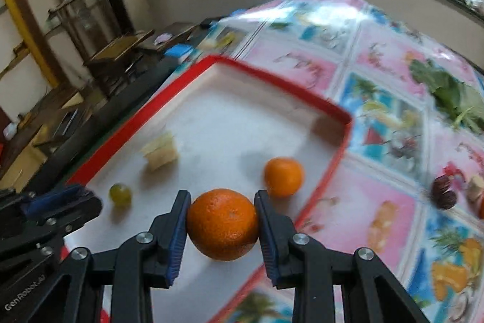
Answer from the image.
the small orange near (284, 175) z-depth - 6.5 in
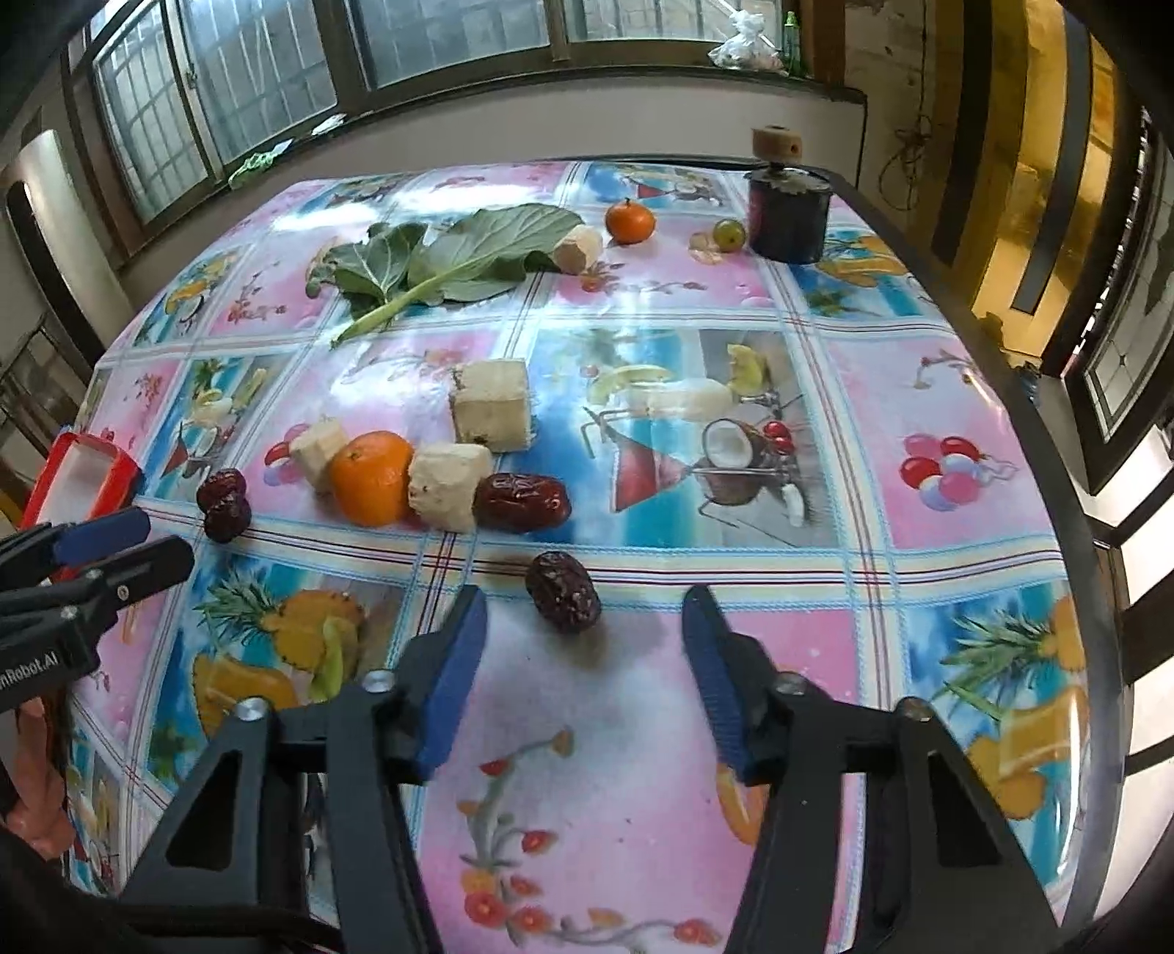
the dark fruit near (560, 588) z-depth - 4.8 in
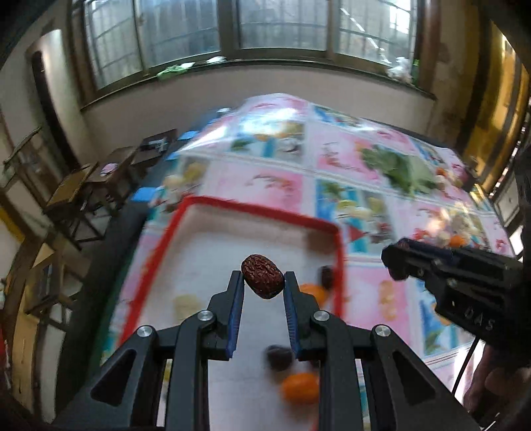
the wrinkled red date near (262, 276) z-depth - 4.3 in
